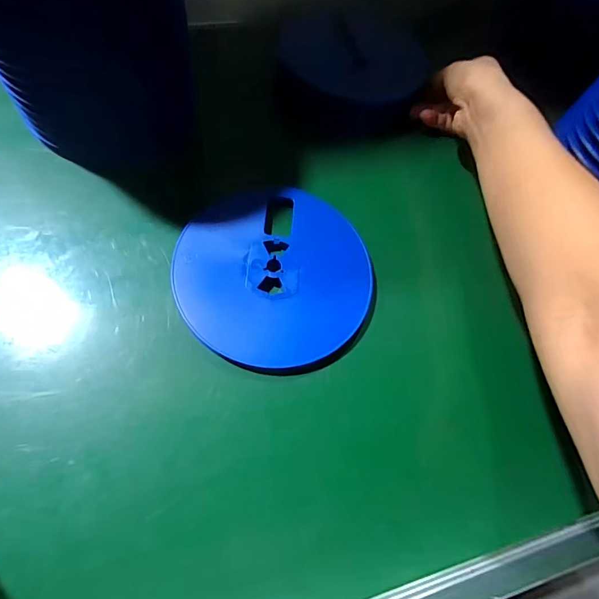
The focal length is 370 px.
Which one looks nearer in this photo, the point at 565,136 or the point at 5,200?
the point at 5,200

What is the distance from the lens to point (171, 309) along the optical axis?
305 millimetres

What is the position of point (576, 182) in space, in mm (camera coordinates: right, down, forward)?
(199, -86, 280)

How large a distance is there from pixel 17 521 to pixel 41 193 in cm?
26.4

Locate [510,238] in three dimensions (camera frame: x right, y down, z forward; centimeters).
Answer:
(16.7, -5.0, 30.6)

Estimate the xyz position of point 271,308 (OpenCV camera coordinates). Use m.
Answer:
(-0.025, 0.006, 0.313)

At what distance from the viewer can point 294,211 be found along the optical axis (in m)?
0.352

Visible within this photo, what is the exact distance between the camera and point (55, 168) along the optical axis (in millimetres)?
338

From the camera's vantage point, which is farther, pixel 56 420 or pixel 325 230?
pixel 325 230

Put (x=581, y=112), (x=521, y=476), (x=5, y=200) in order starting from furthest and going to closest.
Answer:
(x=581, y=112) → (x=521, y=476) → (x=5, y=200)

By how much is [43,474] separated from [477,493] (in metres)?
0.367

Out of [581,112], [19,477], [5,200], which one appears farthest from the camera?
[581,112]

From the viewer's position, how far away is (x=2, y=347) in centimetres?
28.0

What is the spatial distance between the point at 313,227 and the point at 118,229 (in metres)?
0.179

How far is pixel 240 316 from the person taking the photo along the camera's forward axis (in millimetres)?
306

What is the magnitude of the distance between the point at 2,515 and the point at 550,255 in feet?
1.334

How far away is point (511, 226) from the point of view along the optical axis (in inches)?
12.00

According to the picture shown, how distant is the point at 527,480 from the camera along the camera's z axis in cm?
35.5

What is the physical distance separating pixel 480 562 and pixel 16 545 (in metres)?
0.310

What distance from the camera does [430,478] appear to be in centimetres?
39.6

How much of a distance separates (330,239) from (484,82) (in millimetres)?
201

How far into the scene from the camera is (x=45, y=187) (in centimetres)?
32.8
